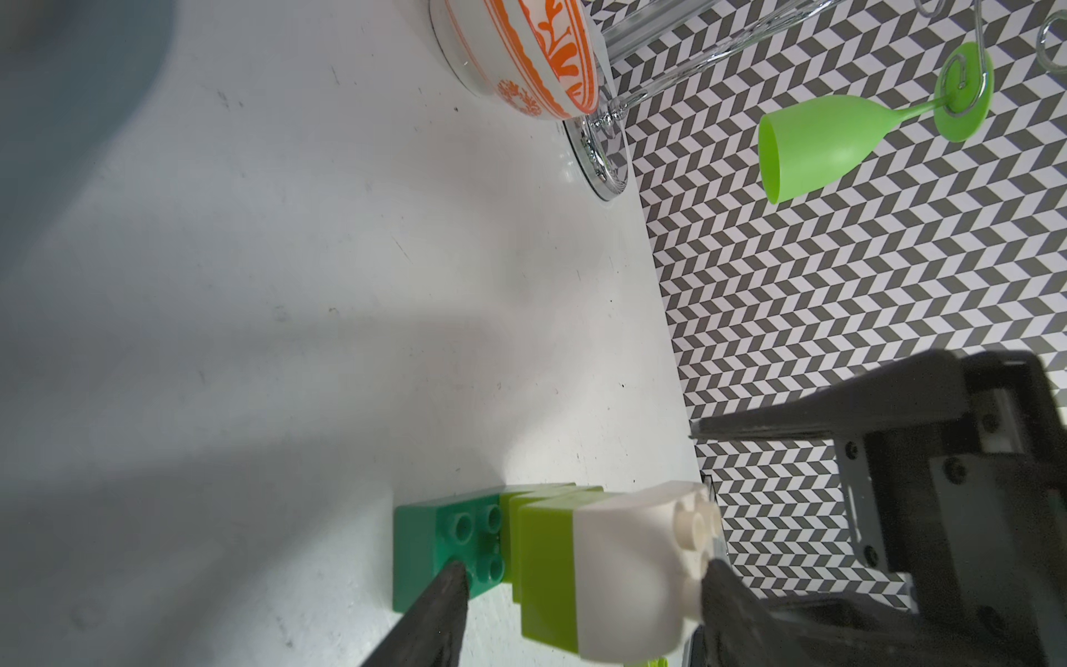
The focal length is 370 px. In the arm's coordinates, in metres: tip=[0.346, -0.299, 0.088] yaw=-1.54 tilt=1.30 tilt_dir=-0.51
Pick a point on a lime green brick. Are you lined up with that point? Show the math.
Lime green brick: at (546, 519)
Spot straight below the gripper: (405, 571)
Gap right in the picture ≈ 0.006 m
Gap up in the picture ≈ 0.013 m
Picture right, in the arm's axes = (cos(yaw), sin(yaw)) = (cos(-1.54), sin(-1.54)) = (0.031, -1.000)
Picture up, in the arm's axes = (-sin(yaw), cos(yaw)) = (1.000, 0.031)
Move = gap right × picture right + gap up × picture up = 0.006 × (0.031, -1.000) + 0.013 × (1.000, 0.031) = (0.013, -0.006) m
New position = tip + move = (0.346, -0.299) + (0.013, -0.006) = (0.359, -0.305) m
Length of the move = √(0.013² + (-0.006)²) = 0.014 m
Lined up (within 0.02 m)? 0.014 < 0.02, so yes
